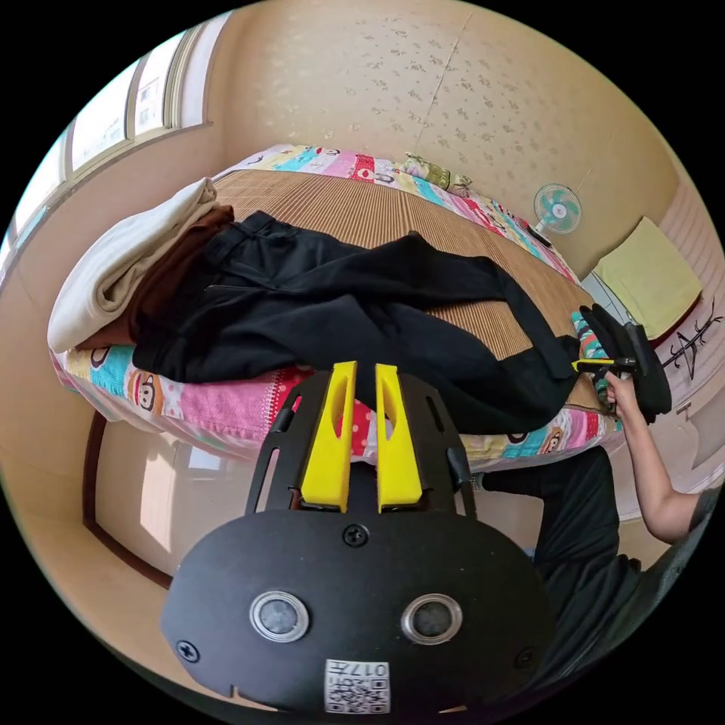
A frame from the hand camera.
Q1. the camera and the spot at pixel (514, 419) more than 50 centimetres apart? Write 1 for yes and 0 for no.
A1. 0

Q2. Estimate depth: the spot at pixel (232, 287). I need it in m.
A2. approx. 0.229 metres

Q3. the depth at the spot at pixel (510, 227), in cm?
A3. approx. 83.8 centimetres

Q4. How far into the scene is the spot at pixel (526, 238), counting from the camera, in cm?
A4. approx. 83.8 centimetres

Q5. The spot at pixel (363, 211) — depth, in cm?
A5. approx. 45.0 centimetres

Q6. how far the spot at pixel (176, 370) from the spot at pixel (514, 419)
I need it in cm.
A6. approx. 41.7 centimetres

